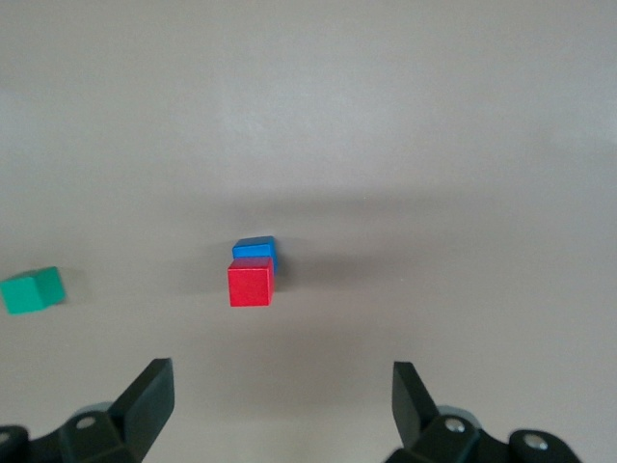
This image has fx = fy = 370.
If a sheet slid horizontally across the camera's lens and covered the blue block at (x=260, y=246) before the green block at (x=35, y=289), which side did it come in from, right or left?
right

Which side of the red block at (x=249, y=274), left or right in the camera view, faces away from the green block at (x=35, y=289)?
right

